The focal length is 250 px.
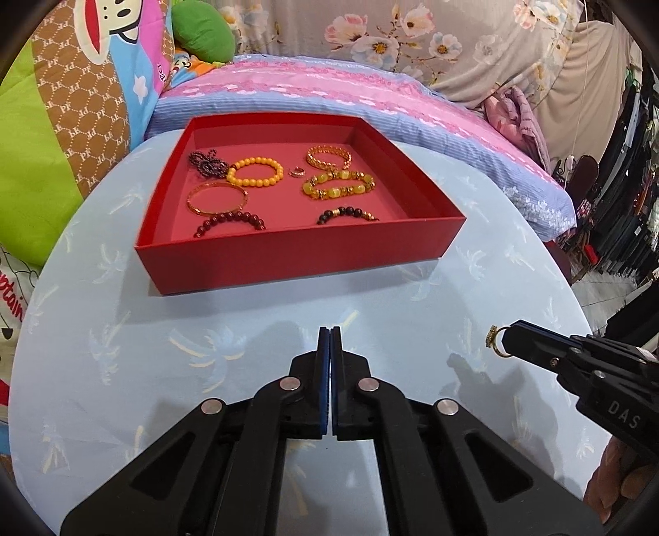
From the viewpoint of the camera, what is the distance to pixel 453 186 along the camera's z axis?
0.339 m

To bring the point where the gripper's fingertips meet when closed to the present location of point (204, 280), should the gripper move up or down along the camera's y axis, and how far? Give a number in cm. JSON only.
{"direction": "up", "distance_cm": 2.7}

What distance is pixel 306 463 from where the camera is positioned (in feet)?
0.352

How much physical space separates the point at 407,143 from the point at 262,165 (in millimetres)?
323

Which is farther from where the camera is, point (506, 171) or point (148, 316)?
point (506, 171)

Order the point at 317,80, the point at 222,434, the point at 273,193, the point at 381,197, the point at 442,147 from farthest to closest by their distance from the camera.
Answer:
the point at 317,80 → the point at 442,147 → the point at 381,197 → the point at 273,193 → the point at 222,434

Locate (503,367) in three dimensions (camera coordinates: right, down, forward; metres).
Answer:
(0.145, 0.082, 0.163)

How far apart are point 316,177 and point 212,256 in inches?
6.42

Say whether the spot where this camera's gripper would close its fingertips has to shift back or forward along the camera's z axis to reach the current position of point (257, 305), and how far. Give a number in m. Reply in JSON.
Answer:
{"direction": "forward", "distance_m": 0.034}

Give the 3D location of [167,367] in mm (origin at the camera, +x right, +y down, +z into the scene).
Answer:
(-100, 61, 124)

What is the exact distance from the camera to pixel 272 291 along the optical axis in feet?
0.570

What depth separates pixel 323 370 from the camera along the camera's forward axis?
0.089 meters

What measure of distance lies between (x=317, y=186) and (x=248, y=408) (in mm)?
237

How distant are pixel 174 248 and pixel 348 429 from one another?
12.4 centimetres

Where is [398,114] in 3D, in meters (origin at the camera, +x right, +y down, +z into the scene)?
(0.144, -0.319, 0.443)

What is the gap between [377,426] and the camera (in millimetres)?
66

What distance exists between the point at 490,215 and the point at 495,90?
1129 millimetres

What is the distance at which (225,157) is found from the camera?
0.277 m

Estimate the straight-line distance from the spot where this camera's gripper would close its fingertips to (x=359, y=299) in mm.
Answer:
58

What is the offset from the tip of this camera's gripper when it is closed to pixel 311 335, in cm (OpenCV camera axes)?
(-1.1, 0.8, 2.8)

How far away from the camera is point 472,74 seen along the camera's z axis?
817 mm

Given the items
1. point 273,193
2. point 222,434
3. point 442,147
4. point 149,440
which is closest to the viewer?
point 222,434

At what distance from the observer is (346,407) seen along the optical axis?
7.4 cm

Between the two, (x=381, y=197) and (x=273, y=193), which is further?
(x=381, y=197)

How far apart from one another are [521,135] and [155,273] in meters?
1.214

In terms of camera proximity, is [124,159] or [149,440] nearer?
[149,440]

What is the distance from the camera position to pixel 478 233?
27.2 centimetres
